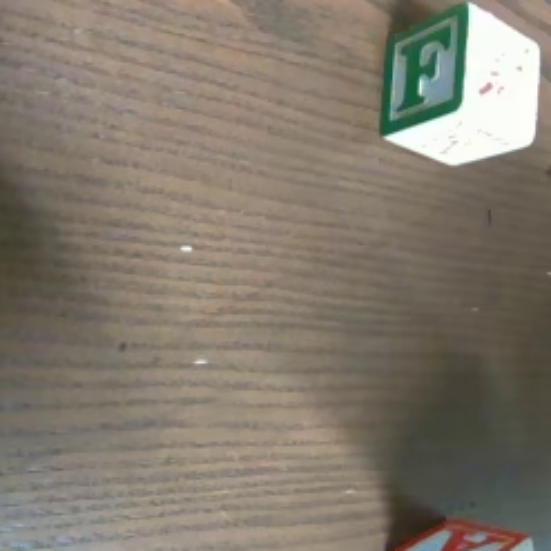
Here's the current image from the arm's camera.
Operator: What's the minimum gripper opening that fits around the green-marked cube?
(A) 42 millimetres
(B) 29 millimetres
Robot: (A) 42 millimetres
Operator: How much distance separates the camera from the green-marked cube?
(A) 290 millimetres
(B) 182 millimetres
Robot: (B) 182 millimetres
